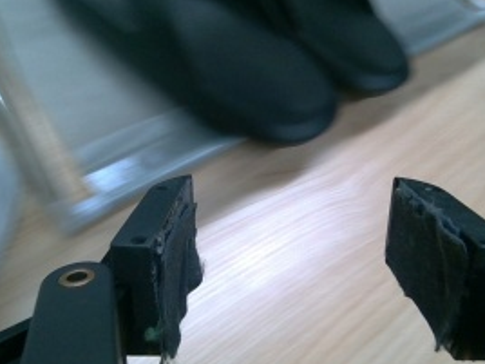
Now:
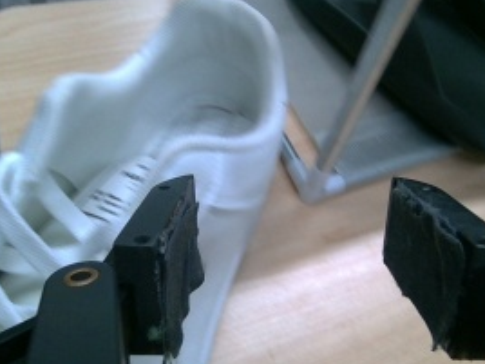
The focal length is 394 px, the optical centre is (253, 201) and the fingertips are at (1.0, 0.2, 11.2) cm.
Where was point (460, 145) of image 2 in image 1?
[245, 134]
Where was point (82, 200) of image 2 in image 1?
out of view
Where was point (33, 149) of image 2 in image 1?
out of view
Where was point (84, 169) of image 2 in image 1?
out of view
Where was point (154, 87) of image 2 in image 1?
out of view
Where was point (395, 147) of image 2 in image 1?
[174, 149]
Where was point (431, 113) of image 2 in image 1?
[202, 105]
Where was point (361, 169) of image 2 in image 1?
[133, 181]
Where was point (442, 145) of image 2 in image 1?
[227, 137]
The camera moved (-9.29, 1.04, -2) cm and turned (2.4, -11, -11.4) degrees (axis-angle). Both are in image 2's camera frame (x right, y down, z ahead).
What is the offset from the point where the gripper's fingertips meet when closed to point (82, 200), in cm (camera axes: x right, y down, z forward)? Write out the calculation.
Same point in image 1: out of view, so can't triangulate
Depth ~ 20.8 cm
Right of the camera = (x - centre x) * depth / focal length = (82 - 253) * 20.8 / 394 = -9.0 cm
Down from the camera = (y - centre y) * depth / focal length = (200 - 201) * 20.8 / 394 = -0.1 cm
Offset = (right, down, depth) - fingertips = (-9.0, -0.1, 20.8) - (1.0, 0.2, 11.2) = (-10.0, -0.3, 9.6) cm
Between the fingers? no
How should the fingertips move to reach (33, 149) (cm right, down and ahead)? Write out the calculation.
Same point in image 1: out of view, so can't triangulate
Depth ~ 18.2 cm
Right of the camera = (x - centre x) * depth / focal length = (33 - 253) * 18.2 / 394 = -10.2 cm
Down from the camera = (y - centre y) * depth / focal length = (149 - 201) * 18.2 / 394 = -2.4 cm
Offset = (right, down, depth) - fingertips = (-10.2, -2.4, 18.2) - (1.0, 0.2, 11.2) = (-11.2, -2.6, 7.0) cm
Between the fingers? no
